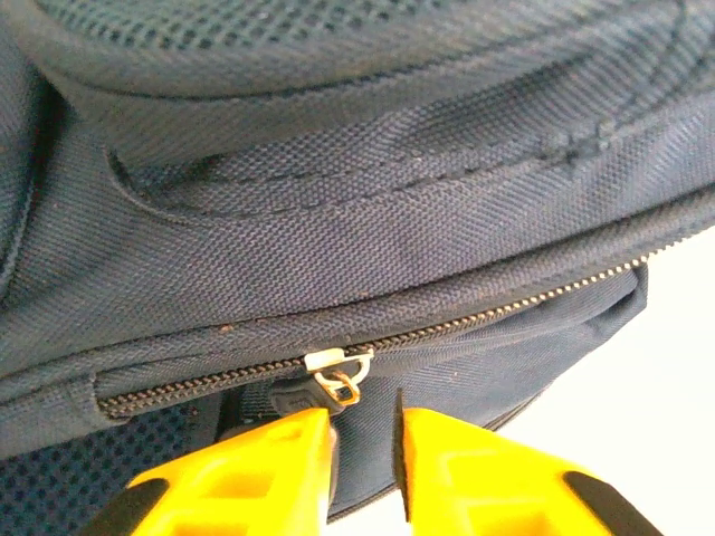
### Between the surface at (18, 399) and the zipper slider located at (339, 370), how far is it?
2.5 inches

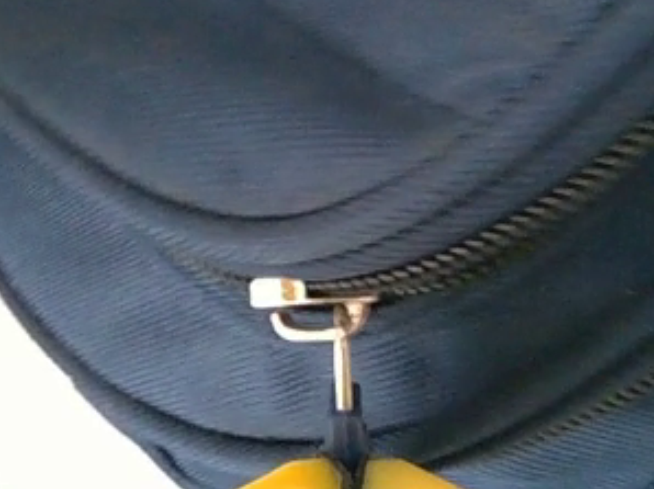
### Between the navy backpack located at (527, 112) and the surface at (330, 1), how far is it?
1.1 inches

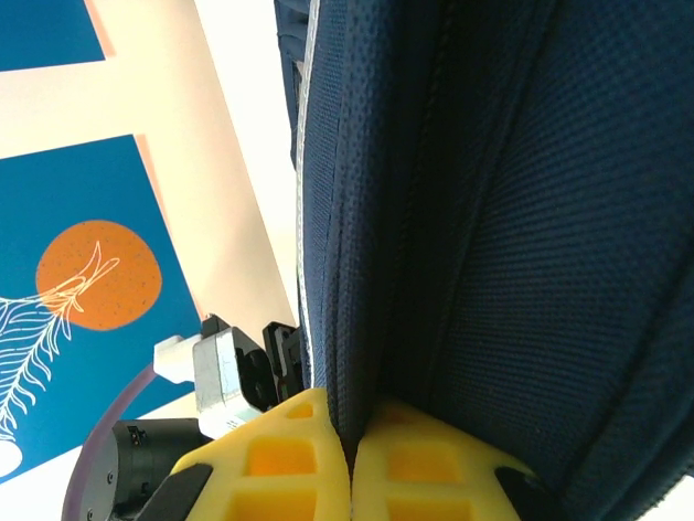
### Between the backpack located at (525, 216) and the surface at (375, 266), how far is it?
0.9 inches

